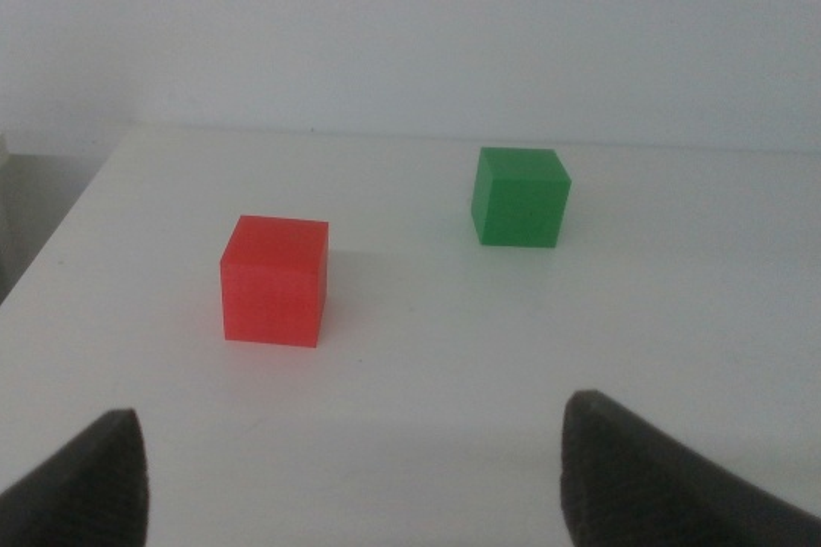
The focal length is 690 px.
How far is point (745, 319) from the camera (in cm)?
41.3
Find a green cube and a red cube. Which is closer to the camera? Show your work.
Green cube: at (519, 193), depth: about 45.4 cm
Red cube: at (274, 280), depth: about 35.7 cm
Depths: 35.7 < 45.4
Answer: red cube
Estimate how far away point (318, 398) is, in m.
0.34
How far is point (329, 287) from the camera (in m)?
0.43
